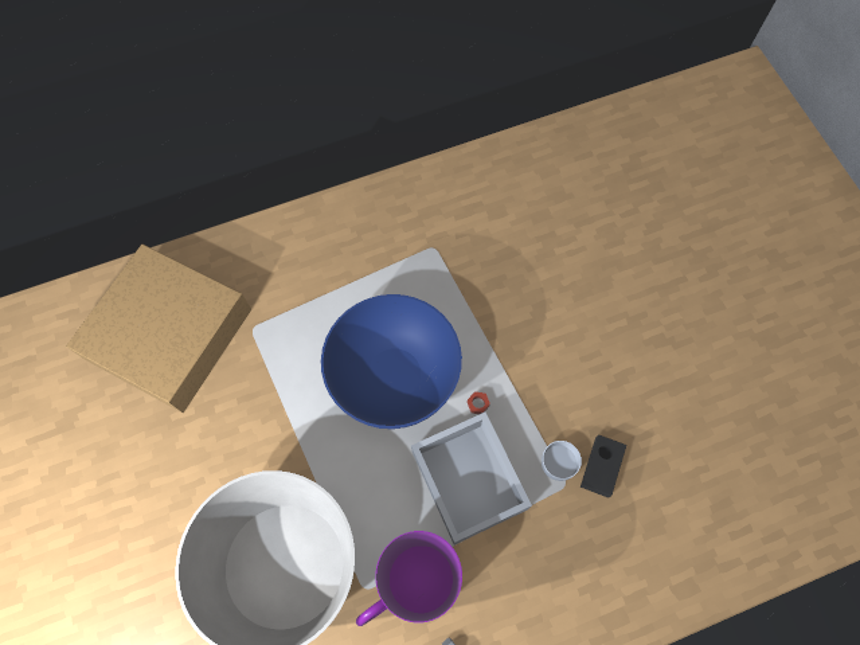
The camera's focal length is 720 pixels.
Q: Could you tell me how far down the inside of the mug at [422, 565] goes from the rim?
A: 4 inches
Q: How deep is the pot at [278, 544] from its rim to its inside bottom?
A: 4 inches
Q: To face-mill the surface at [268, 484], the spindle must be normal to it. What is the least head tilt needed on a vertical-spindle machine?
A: 79 deg
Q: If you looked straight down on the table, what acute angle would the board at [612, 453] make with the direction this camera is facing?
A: 23 deg
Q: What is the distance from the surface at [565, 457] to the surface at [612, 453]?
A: 2 inches
